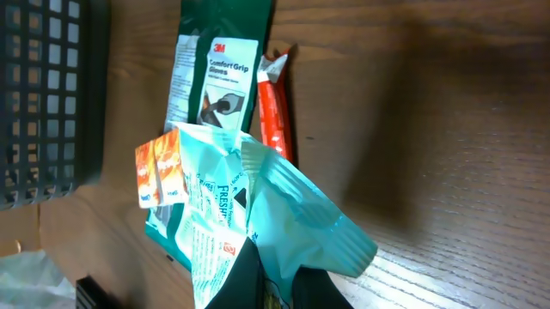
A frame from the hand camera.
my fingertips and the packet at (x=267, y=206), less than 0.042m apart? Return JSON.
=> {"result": true}
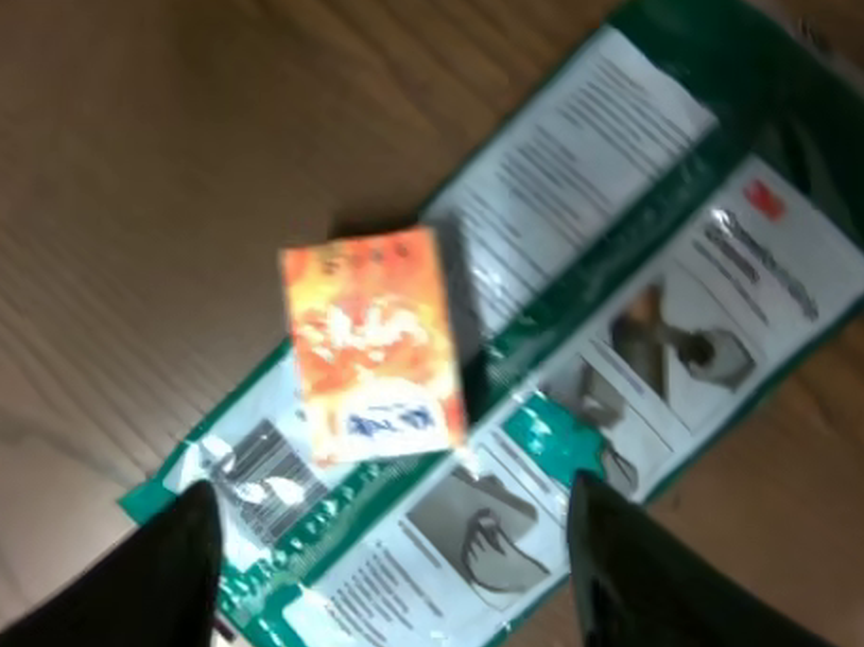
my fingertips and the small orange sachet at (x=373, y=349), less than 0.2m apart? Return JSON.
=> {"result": true}
